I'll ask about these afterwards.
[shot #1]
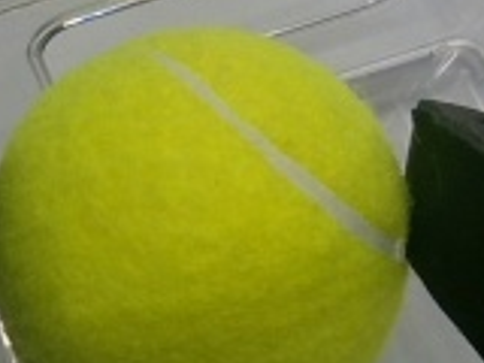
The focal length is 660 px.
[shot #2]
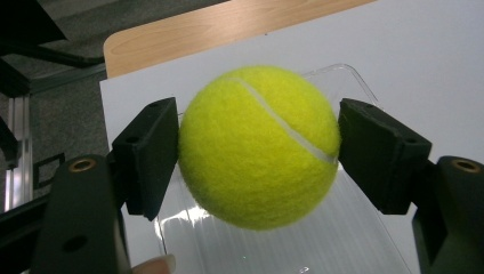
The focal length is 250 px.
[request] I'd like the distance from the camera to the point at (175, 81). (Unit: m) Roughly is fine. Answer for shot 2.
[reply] 0.28
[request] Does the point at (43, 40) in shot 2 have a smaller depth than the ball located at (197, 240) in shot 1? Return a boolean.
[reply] false
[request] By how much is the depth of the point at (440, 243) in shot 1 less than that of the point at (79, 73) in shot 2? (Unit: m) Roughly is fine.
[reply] 1.05
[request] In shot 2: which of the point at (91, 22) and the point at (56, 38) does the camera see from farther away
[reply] point at (91, 22)
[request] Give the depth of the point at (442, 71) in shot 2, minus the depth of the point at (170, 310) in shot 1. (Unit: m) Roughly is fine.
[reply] 0.18
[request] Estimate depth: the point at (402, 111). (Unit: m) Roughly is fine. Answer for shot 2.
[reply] 0.25
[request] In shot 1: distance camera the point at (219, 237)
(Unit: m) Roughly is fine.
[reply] 0.09
